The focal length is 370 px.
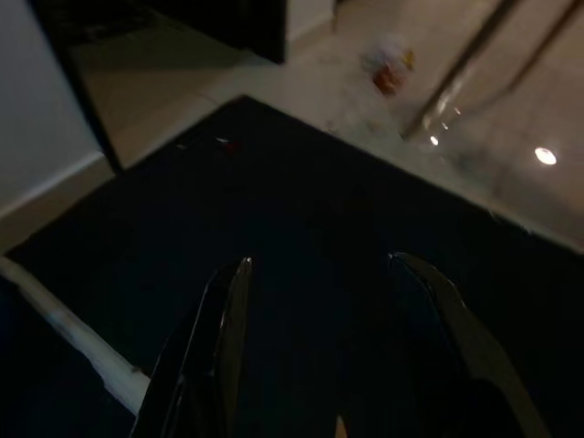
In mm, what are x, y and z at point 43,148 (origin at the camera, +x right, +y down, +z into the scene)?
(-588, -155, 870)

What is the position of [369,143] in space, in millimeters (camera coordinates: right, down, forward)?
(232, -215, 1133)

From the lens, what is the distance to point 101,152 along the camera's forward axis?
0.987 m

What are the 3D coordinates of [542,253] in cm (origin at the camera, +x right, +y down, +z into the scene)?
(62.0, 9.7, 92.1)

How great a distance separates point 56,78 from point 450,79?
0.951 metres

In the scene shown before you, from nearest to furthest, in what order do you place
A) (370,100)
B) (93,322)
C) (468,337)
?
(468,337), (93,322), (370,100)

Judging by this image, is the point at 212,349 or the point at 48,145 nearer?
the point at 212,349

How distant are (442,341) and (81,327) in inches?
34.44

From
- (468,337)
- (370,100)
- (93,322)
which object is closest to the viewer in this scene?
(468,337)

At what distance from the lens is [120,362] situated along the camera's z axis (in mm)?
739

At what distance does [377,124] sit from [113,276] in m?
0.877

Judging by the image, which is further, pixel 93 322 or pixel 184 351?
pixel 93 322

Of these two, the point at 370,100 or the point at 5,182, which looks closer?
the point at 5,182

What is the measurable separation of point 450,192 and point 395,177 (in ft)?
0.506

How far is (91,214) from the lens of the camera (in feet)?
3.099

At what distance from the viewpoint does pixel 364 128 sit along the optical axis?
117.5 centimetres

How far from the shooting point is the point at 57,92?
2.764ft

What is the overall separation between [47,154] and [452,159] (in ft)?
3.570

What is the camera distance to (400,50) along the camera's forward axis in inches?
52.88

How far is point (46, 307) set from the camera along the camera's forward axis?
2.619 feet

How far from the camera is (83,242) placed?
2.947 feet

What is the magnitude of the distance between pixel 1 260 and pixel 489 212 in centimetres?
121.0

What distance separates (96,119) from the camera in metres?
0.931
